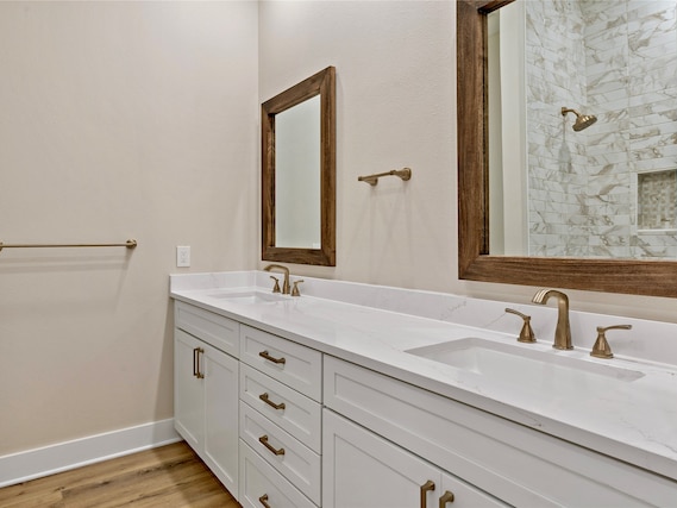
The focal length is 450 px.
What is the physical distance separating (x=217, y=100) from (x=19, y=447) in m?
1.98

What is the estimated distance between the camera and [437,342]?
1287 mm

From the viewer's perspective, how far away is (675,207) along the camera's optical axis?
1.08m

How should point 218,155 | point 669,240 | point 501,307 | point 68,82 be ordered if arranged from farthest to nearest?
point 218,155 → point 68,82 → point 501,307 → point 669,240

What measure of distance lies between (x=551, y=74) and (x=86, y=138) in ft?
6.66

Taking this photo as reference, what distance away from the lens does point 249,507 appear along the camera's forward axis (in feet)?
5.43

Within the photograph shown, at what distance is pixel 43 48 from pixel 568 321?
2.43m

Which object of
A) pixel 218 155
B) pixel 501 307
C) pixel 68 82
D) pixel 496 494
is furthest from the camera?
pixel 218 155

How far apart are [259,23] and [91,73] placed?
3.36 feet

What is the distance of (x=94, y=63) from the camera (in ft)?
7.22

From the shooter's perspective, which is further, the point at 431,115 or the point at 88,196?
the point at 88,196

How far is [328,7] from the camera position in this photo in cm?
216

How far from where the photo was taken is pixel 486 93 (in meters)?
1.47

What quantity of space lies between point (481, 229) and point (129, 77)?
1916 mm

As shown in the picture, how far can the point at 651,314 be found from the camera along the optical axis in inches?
43.5

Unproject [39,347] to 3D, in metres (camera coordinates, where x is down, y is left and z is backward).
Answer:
(0.43, 1.38, -2.08)

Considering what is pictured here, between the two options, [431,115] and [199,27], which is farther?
[199,27]

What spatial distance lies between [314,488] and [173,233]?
160 cm

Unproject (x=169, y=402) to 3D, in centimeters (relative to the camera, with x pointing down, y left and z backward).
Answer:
(80, 91, -243)

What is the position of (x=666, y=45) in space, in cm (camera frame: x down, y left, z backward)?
(-49, -78, -108)

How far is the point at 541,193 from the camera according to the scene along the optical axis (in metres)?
1.35

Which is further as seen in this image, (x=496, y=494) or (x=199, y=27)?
(x=199, y=27)

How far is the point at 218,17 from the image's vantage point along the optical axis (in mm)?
2568
